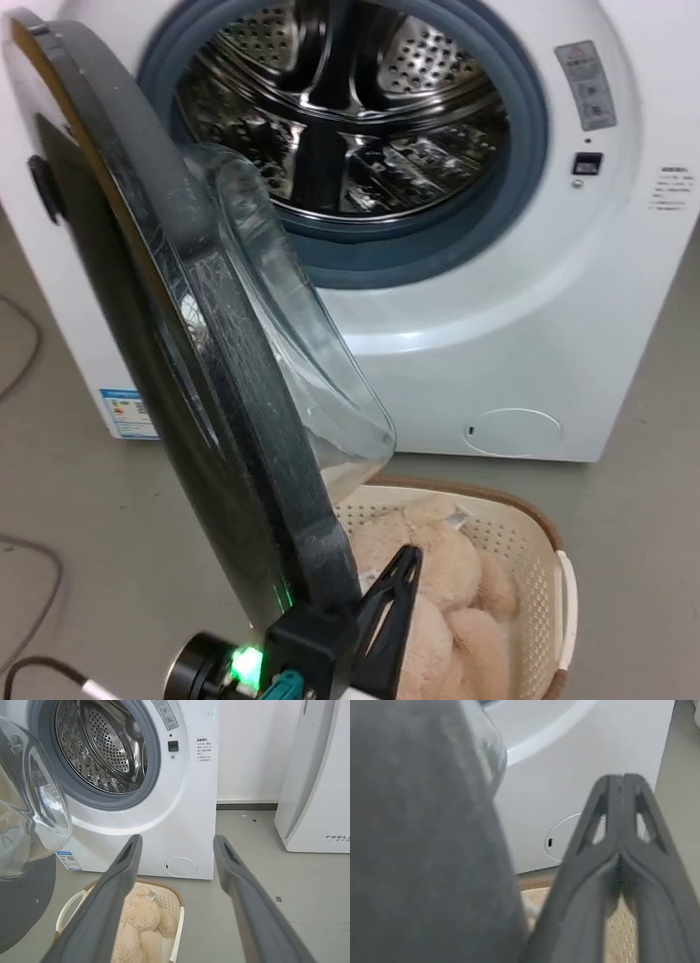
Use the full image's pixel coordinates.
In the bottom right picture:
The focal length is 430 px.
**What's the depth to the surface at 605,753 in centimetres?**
55.9cm.

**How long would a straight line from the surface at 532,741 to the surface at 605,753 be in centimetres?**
9.9cm.

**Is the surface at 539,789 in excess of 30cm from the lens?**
Yep.

